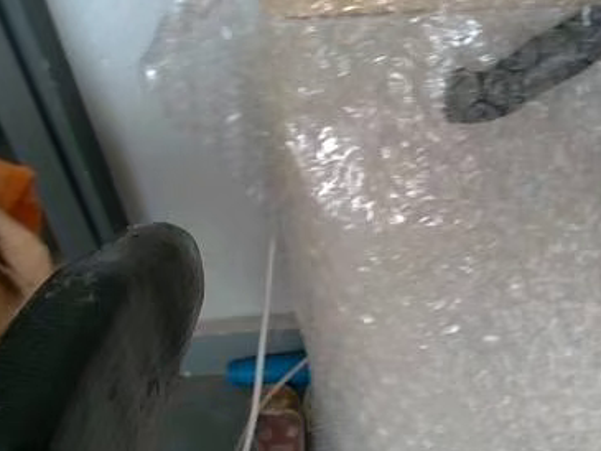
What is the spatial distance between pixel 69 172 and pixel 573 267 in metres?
0.766

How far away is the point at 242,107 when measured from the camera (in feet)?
0.802

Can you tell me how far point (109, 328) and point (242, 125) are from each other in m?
0.187

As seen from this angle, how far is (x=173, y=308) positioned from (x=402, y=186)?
0.135 metres

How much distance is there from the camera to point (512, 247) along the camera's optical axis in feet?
0.710

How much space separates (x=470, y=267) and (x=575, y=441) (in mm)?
91

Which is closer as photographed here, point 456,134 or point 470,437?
point 456,134

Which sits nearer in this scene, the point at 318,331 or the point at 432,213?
the point at 432,213

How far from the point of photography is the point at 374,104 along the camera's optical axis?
0.670ft

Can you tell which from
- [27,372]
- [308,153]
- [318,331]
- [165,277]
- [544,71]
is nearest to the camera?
[27,372]

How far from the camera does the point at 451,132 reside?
201 millimetres

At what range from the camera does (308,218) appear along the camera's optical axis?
0.829 ft

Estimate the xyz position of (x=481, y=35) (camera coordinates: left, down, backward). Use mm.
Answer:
(-52, -54, -185)

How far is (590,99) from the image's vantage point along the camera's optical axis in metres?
0.187

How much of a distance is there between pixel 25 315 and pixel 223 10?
6.57 inches

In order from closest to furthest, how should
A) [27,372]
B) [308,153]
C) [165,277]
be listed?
1. [27,372]
2. [165,277]
3. [308,153]

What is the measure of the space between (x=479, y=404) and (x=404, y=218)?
8.7 centimetres

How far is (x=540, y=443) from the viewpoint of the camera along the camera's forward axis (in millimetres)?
258

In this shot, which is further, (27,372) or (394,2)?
(394,2)

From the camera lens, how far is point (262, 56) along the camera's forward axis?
22.2cm

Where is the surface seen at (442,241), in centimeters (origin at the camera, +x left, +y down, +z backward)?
(-4.8, 0.5, -22.2)

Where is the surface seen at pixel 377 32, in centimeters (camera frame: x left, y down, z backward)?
(-2.3, -5.6, -19.3)

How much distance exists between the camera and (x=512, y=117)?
0.638 ft
